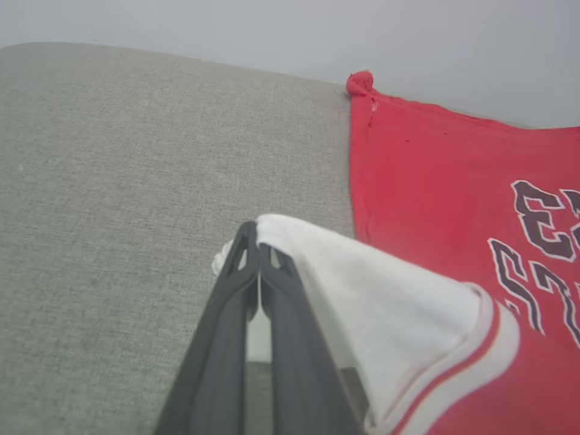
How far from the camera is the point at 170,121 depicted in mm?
241

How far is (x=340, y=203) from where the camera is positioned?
212mm

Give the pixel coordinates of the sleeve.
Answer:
(371,289)

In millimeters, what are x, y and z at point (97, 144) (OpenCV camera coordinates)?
(-143, -54, 207)

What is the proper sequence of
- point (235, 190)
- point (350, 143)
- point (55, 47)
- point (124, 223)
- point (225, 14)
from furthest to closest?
1. point (225, 14)
2. point (55, 47)
3. point (350, 143)
4. point (235, 190)
5. point (124, 223)

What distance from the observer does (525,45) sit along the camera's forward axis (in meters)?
0.503

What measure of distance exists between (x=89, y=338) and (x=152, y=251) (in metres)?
0.051

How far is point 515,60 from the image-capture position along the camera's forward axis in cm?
52.3

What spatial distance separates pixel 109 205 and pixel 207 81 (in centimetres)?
19.2

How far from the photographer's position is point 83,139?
208 mm

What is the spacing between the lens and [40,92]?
0.795ft

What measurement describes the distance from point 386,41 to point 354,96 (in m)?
0.257

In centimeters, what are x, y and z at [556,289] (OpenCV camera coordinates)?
(17.7, 4.8, 20.0)

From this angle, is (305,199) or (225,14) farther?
(225,14)

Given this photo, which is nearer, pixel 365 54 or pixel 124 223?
pixel 124 223

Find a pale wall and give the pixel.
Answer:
(249, 31)

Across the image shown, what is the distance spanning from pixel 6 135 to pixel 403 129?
34.5 centimetres

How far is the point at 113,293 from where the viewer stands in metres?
0.144

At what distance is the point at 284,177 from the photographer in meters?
0.219
